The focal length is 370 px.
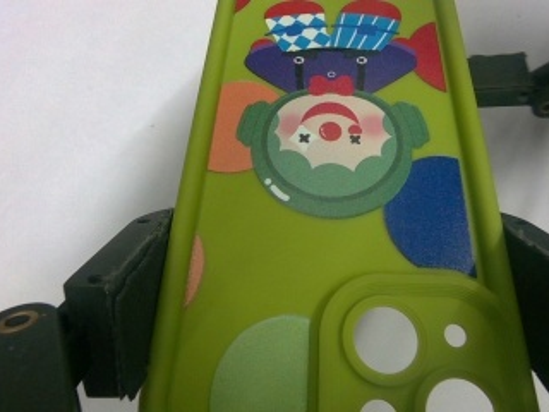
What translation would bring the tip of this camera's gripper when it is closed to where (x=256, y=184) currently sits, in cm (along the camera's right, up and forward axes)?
(-1.9, 1.2, -3.1)

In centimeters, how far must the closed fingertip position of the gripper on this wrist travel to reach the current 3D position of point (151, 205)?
9.4

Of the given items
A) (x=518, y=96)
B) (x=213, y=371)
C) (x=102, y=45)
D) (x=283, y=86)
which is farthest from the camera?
(x=102, y=45)

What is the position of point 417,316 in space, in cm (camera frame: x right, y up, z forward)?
(2.7, -2.1, 6.8)

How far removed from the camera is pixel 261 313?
71mm

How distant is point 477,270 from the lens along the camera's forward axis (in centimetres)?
7.1

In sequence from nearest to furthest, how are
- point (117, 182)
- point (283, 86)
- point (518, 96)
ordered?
point (283, 86), point (518, 96), point (117, 182)

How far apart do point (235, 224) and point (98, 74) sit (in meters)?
0.164

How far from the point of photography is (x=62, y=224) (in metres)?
0.170

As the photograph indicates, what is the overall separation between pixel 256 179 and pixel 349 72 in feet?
0.122

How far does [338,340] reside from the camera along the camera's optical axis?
6.7 cm

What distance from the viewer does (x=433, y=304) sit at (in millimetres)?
68

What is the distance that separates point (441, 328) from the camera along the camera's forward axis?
0.067 metres

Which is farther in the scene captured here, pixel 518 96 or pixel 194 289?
pixel 518 96

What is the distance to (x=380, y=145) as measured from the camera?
84mm

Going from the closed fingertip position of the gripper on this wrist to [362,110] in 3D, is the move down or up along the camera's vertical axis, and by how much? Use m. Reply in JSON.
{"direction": "up", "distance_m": 0.030}

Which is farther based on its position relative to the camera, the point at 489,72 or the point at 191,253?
the point at 489,72

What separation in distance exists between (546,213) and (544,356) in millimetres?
143

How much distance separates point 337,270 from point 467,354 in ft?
0.090

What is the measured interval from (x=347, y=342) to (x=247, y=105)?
0.058m

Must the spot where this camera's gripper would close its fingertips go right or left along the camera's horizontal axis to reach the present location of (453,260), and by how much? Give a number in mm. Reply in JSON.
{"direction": "right", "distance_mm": 21}

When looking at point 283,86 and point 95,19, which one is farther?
point 95,19

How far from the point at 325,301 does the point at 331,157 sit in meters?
0.032

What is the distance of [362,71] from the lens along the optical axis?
9.3 cm

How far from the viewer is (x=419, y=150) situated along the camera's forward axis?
83mm

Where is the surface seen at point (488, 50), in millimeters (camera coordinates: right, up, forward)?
(124, 90, 209)

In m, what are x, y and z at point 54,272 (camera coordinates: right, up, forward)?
(-0.094, -0.028, 0.163)
